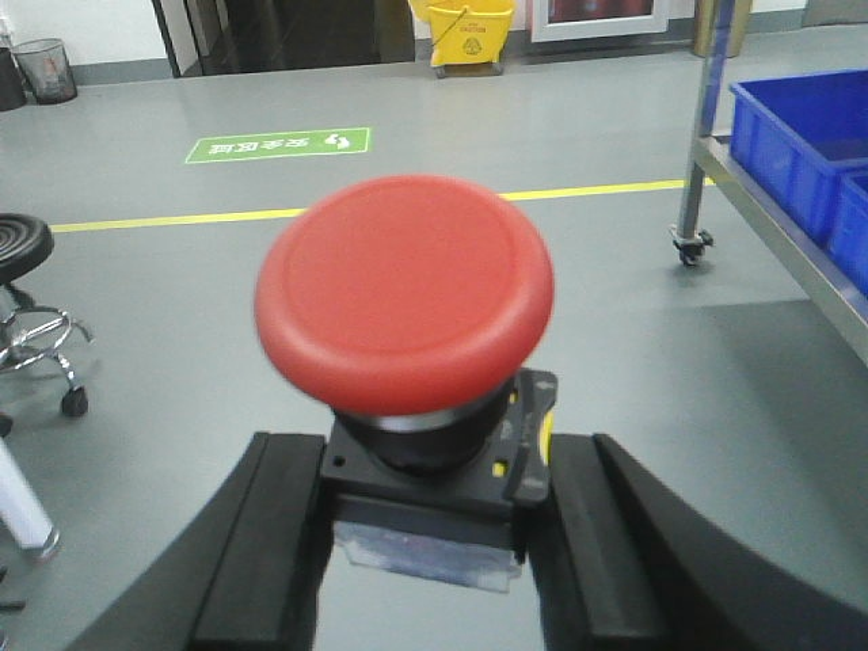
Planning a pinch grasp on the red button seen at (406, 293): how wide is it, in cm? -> 4.0 centimetres
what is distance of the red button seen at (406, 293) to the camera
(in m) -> 0.088 metres
